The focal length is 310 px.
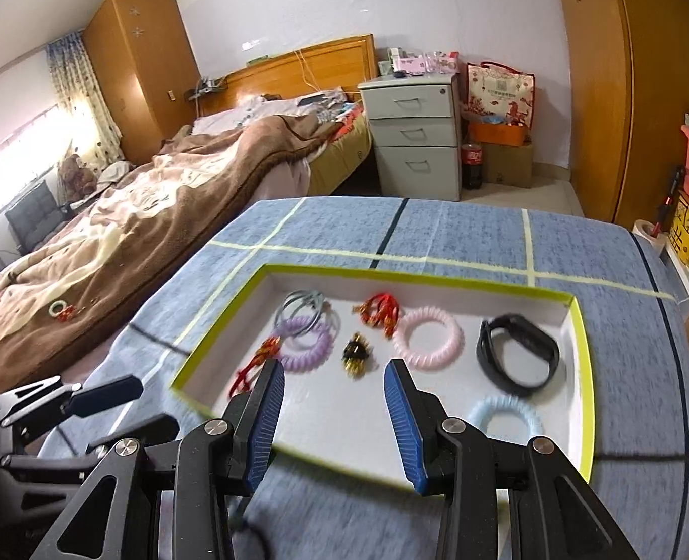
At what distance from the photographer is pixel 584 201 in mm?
1061

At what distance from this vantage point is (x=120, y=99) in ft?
5.438

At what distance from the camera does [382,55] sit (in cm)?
136.5

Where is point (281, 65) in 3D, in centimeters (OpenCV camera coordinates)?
(-37.1, -133.0, 154.2)

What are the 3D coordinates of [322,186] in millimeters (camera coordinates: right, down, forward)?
(-77, -334, 1063)

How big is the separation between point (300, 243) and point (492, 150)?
52.87 inches

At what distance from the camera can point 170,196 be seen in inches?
35.61

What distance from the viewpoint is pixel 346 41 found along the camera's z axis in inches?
51.53

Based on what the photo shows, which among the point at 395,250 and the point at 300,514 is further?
the point at 395,250

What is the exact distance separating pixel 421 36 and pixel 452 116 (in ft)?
2.043

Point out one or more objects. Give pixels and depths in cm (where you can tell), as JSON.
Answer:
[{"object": "black wristband", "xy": [519, 353], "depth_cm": 19.6}, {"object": "lime-edged tray", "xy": [583, 355], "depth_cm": 15.2}, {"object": "pink coil band", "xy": [428, 339]}, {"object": "black-gold charm", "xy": [357, 353], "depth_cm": 21.4}]

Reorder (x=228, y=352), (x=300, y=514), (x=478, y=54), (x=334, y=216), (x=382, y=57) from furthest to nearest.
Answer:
(x=382, y=57)
(x=478, y=54)
(x=334, y=216)
(x=228, y=352)
(x=300, y=514)

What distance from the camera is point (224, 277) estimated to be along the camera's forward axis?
342mm

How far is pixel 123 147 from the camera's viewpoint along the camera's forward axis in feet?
6.633

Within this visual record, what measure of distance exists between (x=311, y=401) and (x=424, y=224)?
23.1 cm

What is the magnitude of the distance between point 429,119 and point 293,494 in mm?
1311

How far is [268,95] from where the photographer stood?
1680 mm

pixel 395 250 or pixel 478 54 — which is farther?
pixel 478 54
